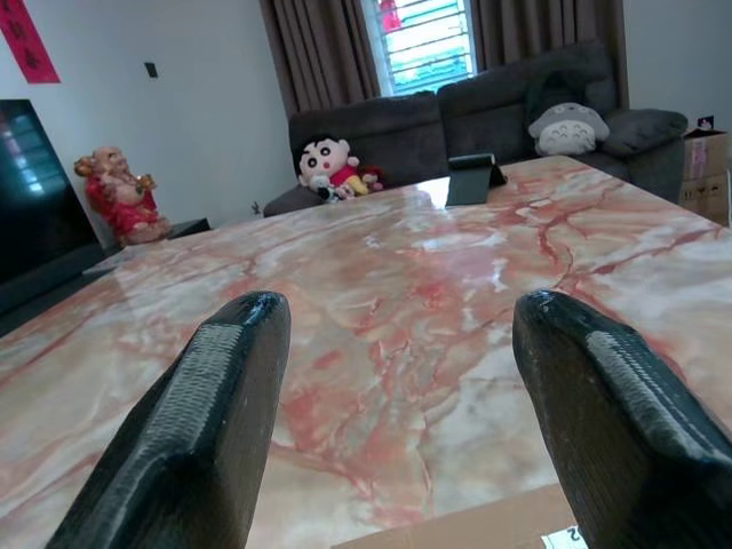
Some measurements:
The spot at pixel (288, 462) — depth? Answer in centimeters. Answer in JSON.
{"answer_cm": 26.0}
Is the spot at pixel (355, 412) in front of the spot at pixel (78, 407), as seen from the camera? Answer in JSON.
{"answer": true}
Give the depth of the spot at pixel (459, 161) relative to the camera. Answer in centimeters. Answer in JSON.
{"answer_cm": 68.7}
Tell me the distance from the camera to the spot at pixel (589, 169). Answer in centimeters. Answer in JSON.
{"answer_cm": 68.9}
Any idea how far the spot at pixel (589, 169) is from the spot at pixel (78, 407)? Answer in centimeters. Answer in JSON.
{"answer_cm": 70.6}
